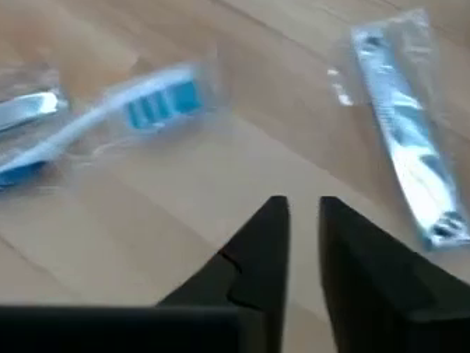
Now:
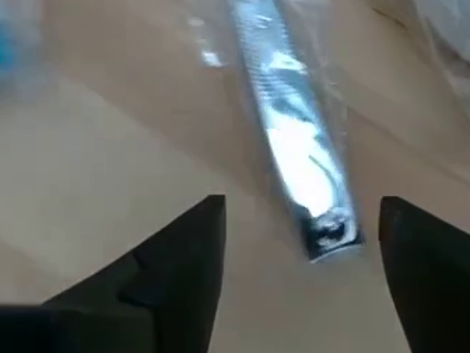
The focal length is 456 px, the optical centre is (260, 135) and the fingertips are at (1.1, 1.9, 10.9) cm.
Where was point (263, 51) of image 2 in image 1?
[385, 91]
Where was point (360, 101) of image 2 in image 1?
[466, 128]
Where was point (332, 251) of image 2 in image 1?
[446, 245]
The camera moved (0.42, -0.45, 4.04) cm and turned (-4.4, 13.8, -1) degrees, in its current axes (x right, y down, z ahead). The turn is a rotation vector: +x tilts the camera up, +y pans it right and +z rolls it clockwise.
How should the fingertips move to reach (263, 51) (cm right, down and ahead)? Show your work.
In image 1: (385, 91)
Lens distortion: small
Corrected for the turn = (385, 91) rotated by (4.4, -13.8, 1) degrees = (274, 59)
Disparity in x = 274 - 263 = 11 px
Pixels from centre = 274 - 260 = 14 px
Depth = (focal length * move right - pixels from centre * move ahead) / disparity = (456 * 0.42 - 14 * 4.04) / 11 = (191.52 - 56.56) / 11 = 134.96 / 11 = 12.3 cm
Right of the camera = (x - centre x) * depth / focal length = (263 - 260) * 12.3 / 456 = 0.1 cm
Down from the camera = (y - centre y) * depth / focal length = (51 - 135) * 12.3 / 456 = -2.3 cm
From the fingertips = (right, down, depth) - fingertips = (0.1, -2.3, 12.3) - (1.1, 1.9, 10.9) = (-1.0, -4.2, 1.4) cm
Between the fingers? no
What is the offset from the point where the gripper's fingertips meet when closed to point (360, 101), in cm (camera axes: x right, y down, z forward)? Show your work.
In image 1: (466, 128)
Lens distortion: small, but there's too little parallax to triangulate reliably
Estimated depth ~ 12.4 cm
Right of the camera = (x - centre x) * depth / focal length = (360 - 260) * 12.4 / 456 = 2.7 cm
Down from the camera = (y - centre y) * depth / focal length = (101 - 135) * 12.4 / 456 = -0.9 cm
From the fingertips = (right, down, depth) - fingertips = (2.7, -0.9, 12.4) - (1.1, 1.9, 10.9) = (1.6, -2.8, 1.5) cm
Between the fingers? no
